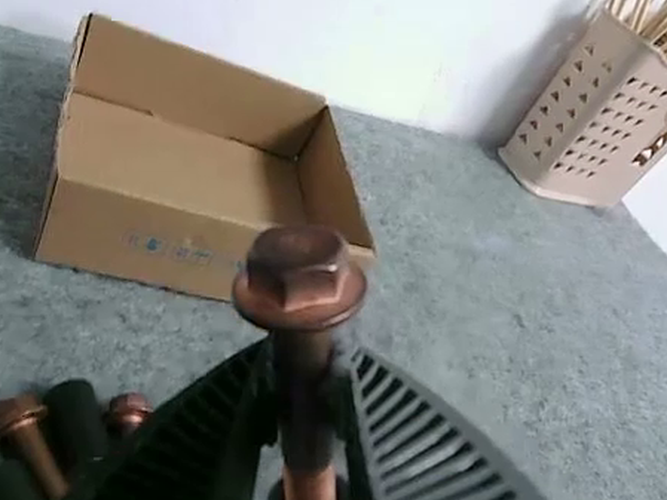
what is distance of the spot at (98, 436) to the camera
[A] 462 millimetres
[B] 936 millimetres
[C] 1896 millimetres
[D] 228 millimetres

[D] 228 millimetres

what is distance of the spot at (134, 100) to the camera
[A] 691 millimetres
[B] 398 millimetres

[B] 398 millimetres

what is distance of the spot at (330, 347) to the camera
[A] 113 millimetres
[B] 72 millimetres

[A] 113 millimetres

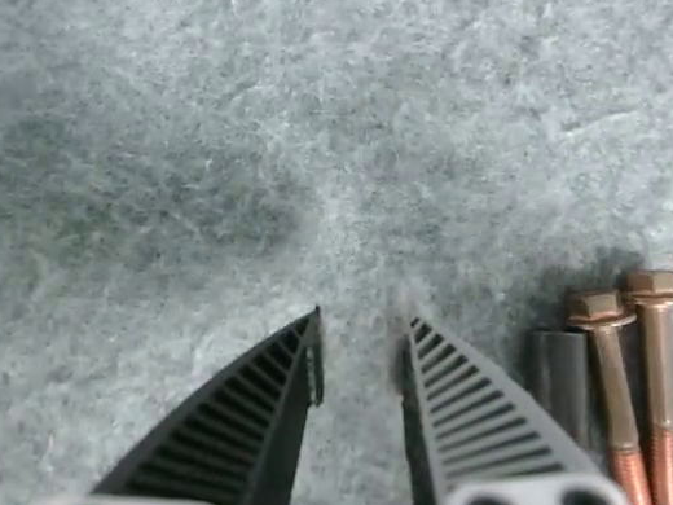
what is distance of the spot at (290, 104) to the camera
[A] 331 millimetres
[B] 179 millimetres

[B] 179 millimetres

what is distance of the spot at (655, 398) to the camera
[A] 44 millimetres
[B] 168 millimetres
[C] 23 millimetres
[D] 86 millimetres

[B] 168 millimetres

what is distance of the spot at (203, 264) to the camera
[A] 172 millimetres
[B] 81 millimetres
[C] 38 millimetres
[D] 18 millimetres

[A] 172 millimetres

